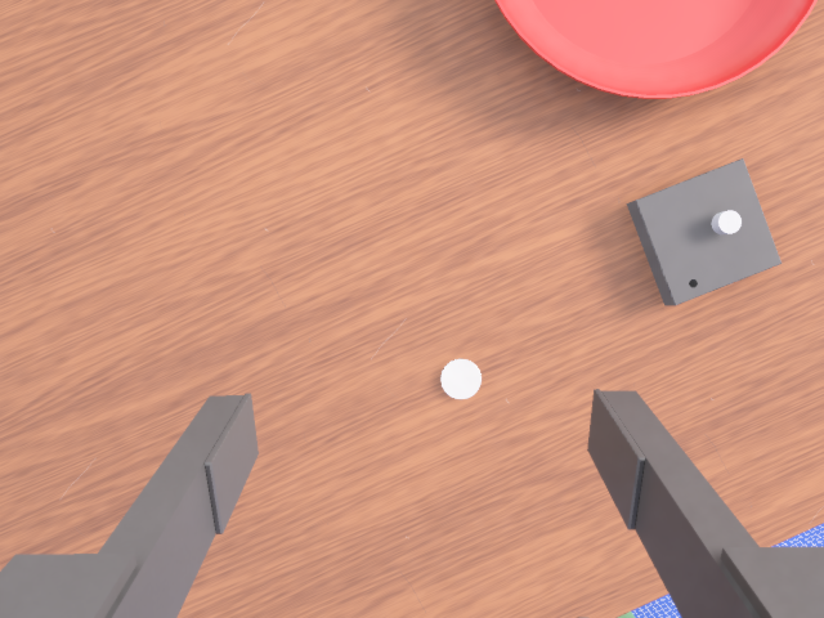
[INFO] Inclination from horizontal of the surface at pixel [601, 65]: 22°
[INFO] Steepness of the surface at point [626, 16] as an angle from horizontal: 0°
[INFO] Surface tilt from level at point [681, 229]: 0°
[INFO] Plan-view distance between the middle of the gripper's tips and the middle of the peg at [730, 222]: 8 in
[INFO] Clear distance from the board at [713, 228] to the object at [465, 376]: 5 in
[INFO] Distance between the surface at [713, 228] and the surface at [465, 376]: 6 in
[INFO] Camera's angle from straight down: 2°
